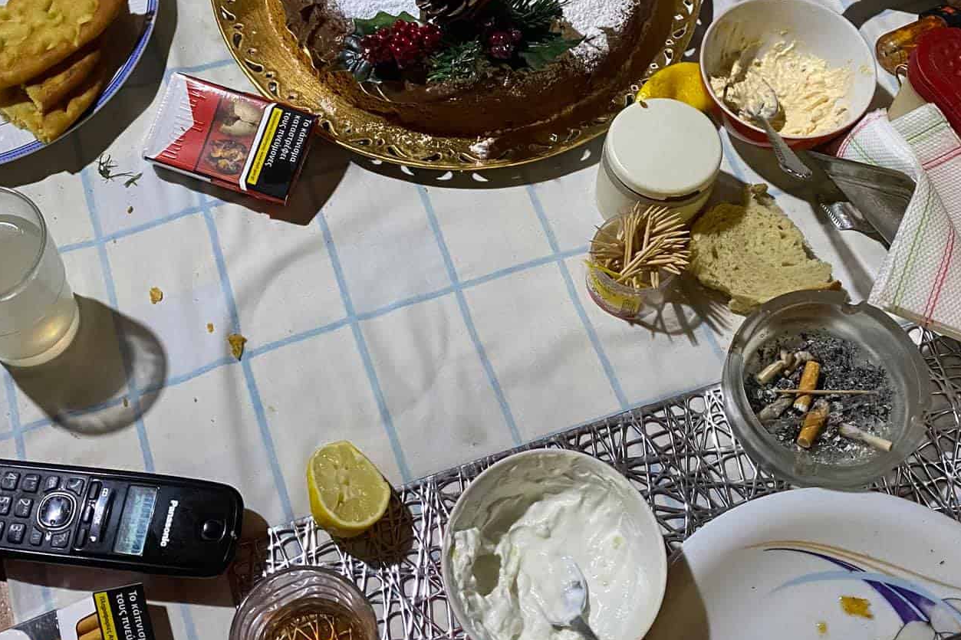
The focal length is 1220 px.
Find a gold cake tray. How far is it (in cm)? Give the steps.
Pixel: (383, 130)
Endpoints: (214, 12), (695, 26)
Apparent size = √((695 - 214)² + (26 - 12)²) = 481 px
Actual size ≈ 27.5 cm
Depth = focal length × actual size / apparent size = 1220 × 27.5 / 481 = 69.8 cm
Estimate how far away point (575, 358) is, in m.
0.630
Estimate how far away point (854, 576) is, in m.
0.546
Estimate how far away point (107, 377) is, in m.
0.612
